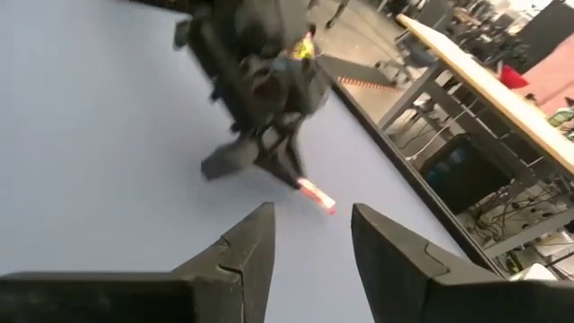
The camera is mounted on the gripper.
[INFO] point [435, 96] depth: 247 centimeters
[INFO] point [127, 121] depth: 32 centimeters
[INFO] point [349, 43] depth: 394 centimeters
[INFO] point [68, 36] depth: 36 centimeters
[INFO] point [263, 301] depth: 8 centimeters
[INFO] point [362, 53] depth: 394 centimeters
